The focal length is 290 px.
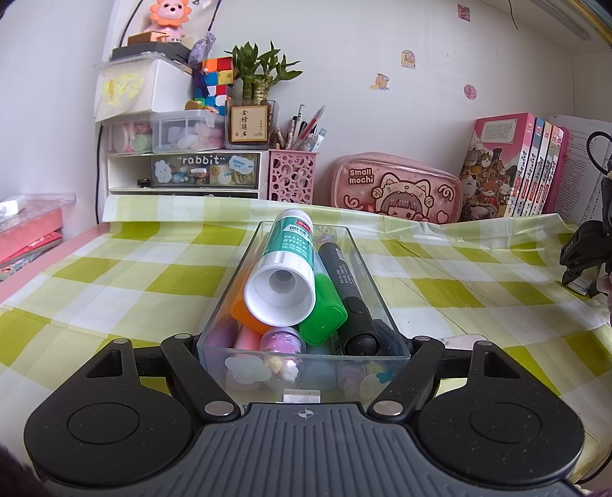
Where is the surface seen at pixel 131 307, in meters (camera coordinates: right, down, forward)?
(-0.119, 0.035, 0.168)

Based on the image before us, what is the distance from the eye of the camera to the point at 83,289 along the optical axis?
17.7cm

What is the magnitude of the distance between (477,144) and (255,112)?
0.391 m

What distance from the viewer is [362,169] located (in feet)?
1.288

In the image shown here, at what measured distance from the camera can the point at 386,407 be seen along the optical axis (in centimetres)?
6.0

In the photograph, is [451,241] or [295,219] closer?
[295,219]

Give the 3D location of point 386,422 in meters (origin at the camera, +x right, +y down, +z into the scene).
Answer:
(0.019, 0.038, 0.056)

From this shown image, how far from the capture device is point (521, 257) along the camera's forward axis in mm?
336

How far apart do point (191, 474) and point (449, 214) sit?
476 millimetres

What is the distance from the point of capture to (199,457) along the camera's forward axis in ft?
0.141

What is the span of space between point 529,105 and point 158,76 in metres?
0.686

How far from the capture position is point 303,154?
0.404 m

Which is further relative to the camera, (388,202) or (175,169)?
(388,202)

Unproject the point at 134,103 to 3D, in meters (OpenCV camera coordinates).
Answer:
(-0.198, -0.178, 0.250)

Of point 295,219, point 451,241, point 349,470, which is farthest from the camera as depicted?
point 451,241

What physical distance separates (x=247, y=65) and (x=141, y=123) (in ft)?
0.623

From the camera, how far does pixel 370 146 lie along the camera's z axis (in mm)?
463

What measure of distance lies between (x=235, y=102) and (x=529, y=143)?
0.448 metres

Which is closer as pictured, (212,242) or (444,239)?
(212,242)

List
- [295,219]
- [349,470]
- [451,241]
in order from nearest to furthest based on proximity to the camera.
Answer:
[349,470]
[295,219]
[451,241]

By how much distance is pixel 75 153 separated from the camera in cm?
40.2

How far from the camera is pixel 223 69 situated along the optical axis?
36.1 cm

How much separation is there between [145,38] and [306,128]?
0.911ft
